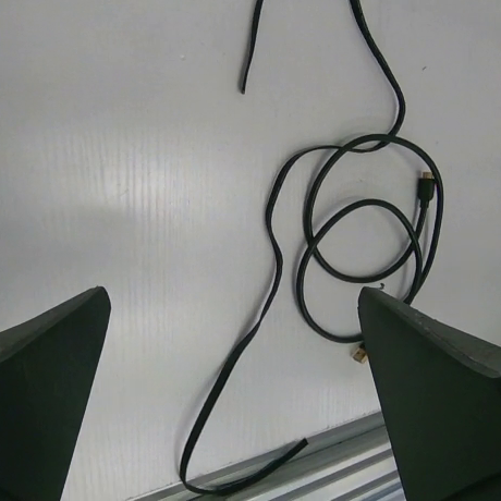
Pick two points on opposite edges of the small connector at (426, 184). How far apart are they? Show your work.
Physical size ≈ 3.2 cm
Endpoints: (426, 171), (426, 206)
Size in the image = 206 − 171 = 35 px
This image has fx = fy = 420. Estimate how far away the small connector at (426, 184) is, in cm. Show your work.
Depth = focal length × physical size ÷ size in the image = 420 × 3.2 ÷ 35 = 38.4 cm
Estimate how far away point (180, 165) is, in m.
0.28
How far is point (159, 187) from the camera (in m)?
0.28
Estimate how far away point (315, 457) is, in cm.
39.4
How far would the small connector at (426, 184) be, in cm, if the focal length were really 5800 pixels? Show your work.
Depth = focal length × physical size ÷ size in the image = 5800 × 3.2 ÷ 35 = 530.3 cm
